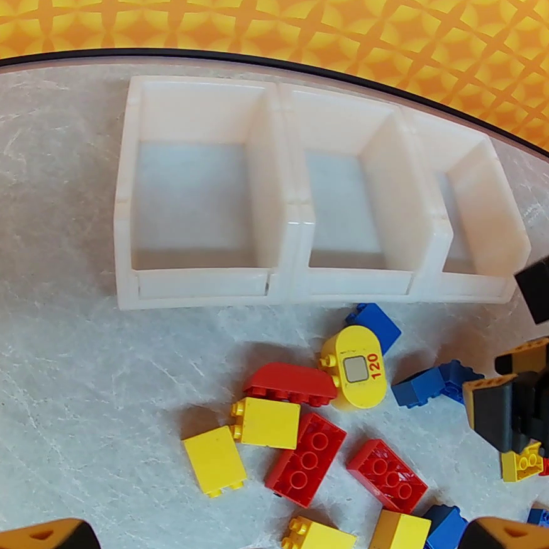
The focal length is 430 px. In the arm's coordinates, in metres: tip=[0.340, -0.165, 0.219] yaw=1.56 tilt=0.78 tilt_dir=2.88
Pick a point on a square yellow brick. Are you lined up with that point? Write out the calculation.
Square yellow brick: at (316, 544)
Going straight down, the gripper lands at: (174, 476)
Error right in the picture ≈ 0.095 m
Error up in the picture ≈ -0.049 m
Picture right, in the arm's axes = (cos(yaw), sin(yaw)) = (cos(1.56), sin(1.56)) = (0.011, 1.000)
Picture up, in the arm's axes = (-sin(yaw), cos(yaw)) = (-1.000, 0.011)
Move = error right · picture right + error up · picture up = 0.095 · (0.011, 1.000) + (-0.049) · (-1.000, 0.011) = (0.050, 0.094) m
Target = tip + move = (0.340, -0.165) + (0.050, 0.094) = (0.390, -0.071) m
Length of the move = √(0.050² + 0.094²) = 0.106 m
Lined up (within 0.02 m)? 0.106 ≥ 0.02, so no
